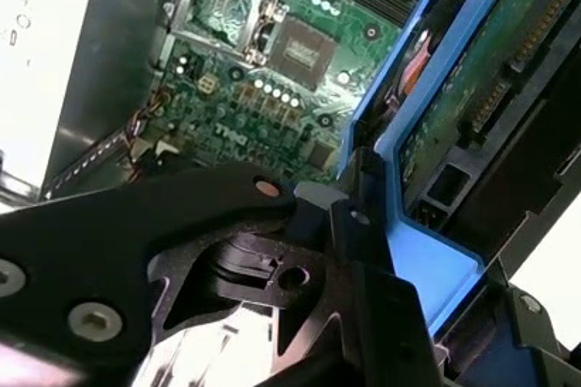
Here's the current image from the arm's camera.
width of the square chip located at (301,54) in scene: 4.2 cm
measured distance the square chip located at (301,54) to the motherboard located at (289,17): 2.7 cm
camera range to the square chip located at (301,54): 41.3 cm
